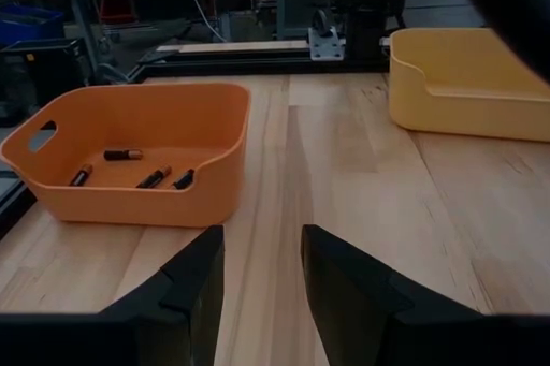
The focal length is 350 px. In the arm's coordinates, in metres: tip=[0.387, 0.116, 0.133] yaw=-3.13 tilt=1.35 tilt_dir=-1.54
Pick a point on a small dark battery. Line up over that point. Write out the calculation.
Small dark battery: pixel (83, 175)
Spot straight below the gripper: below the image
Gap right in the image ≈ -0.173 m
Gap up in the image ≈ 0.226 m
Image right, in the arm's axes = (cos(yaw), sin(yaw)) = (cos(-3.13), sin(-3.13)) = (-1.000, -0.012)
Image up, in the arm's axes = (-sin(yaw), cos(yaw)) = (0.012, -1.000)
Move = gap right · image right + gap up · image up = -0.173 · (-1.000, -0.012) + 0.226 · (0.012, -1.000) = (0.176, -0.224) m
New position = tip + move = (0.387, 0.116) + (0.176, -0.224) = (0.563, -0.108) m
Distance to move = √(0.176² + (-0.224)²) = 0.285 m
Lined up before moving (within 0.02 m)? 0.285 ≥ 0.02, so no
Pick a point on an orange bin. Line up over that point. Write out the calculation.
Orange bin: pixel (178, 121)
Spot straight below the gripper: below the image
Gap right in the image ≈ -0.071 m
Gap up in the image ≈ 0.270 m
Image right, in the arm's axes = (cos(yaw), sin(yaw)) = (cos(-3.13), sin(-3.13)) = (-1.000, -0.012)
Image up, in the arm's axes = (-sin(yaw), cos(yaw)) = (0.012, -1.000)
Move = gap right · image right + gap up · image up = -0.071 · (-1.000, -0.012) + 0.270 · (0.012, -1.000) = (0.074, -0.269) m
New position = tip + move = (0.387, 0.116) + (0.074, -0.269) = (0.461, -0.153) m
Distance to move = √(0.074² + (-0.269)²) = 0.279 m
Lined up before moving (within 0.02 m)? 0.279 ≥ 0.02, so no
